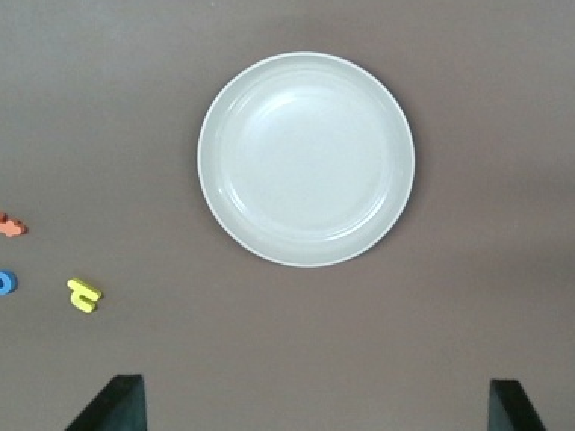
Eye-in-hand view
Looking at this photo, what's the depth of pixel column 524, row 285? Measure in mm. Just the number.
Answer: 555
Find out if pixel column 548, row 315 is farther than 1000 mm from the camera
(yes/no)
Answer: no
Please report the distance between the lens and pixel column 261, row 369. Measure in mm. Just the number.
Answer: 615
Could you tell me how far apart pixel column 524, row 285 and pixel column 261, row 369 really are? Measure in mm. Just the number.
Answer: 278
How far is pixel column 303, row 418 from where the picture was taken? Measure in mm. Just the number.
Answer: 622
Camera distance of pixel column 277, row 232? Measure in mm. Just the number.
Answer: 572
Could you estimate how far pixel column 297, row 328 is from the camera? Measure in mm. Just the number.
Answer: 599
